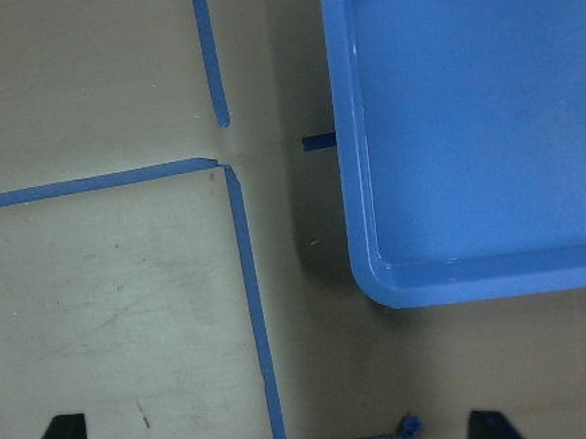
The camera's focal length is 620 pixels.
A puck slides from the blue tray @ (491, 27) horizontally toward the right border of the image. Will it go over the image's central vertical line?
no
Suppose the photo fades out column by column, beginning on the right. Is the blue tray @ (491, 27) gone before the middle of the picture?
yes
